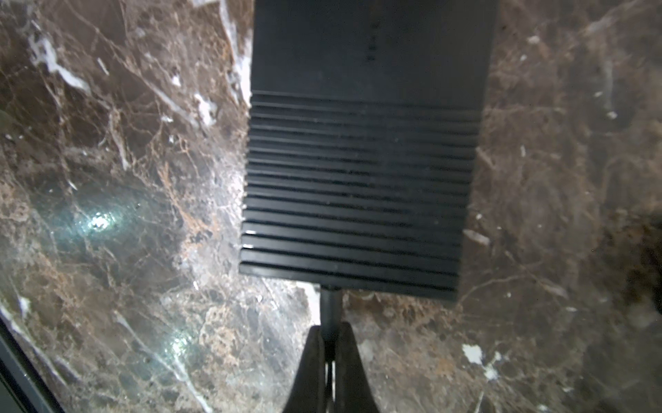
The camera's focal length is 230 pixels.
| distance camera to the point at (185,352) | 11.9 centimetres. |
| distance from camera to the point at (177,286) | 11.4 centimetres. |
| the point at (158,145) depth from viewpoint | 10.4 centimetres. |
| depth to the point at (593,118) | 8.8 centimetres. |
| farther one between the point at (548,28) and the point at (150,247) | The point at (150,247). |
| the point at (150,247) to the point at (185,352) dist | 5.4 centimetres. |
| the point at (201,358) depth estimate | 11.9 centimetres. |
